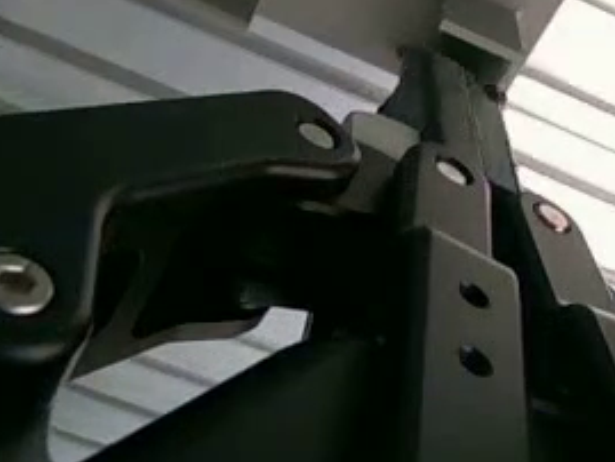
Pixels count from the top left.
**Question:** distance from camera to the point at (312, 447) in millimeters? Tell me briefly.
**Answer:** Somewhere near 77 mm.

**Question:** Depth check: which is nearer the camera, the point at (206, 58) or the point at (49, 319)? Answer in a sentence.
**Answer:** That would be the point at (49, 319).

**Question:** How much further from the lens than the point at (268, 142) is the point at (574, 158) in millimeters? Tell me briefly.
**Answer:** By about 286 mm.

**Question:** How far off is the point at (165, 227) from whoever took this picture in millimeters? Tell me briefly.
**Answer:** Looks like 98 mm.

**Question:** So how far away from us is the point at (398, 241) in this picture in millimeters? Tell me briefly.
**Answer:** 101 mm or so.

